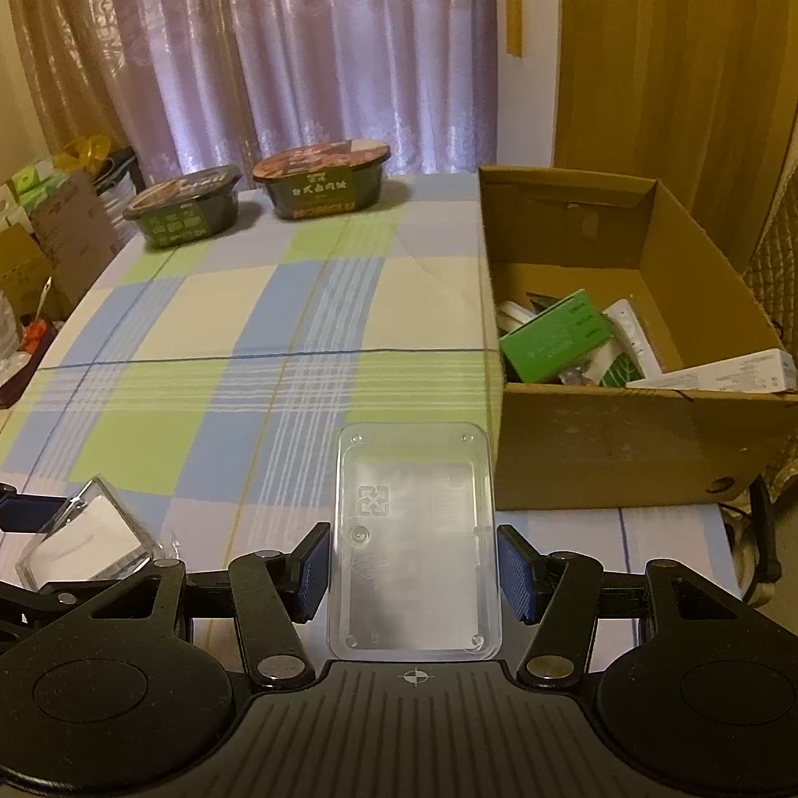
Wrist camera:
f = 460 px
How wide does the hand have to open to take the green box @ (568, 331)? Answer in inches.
Roughly 1.2 inches

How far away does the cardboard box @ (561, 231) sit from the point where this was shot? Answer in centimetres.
Roughly 48.1 centimetres

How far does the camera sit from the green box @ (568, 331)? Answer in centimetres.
Roughly 22.9 centimetres

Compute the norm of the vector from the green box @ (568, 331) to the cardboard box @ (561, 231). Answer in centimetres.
Roughly 32.0 centimetres

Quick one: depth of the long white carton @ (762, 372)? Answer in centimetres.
Roughly 22.1 centimetres

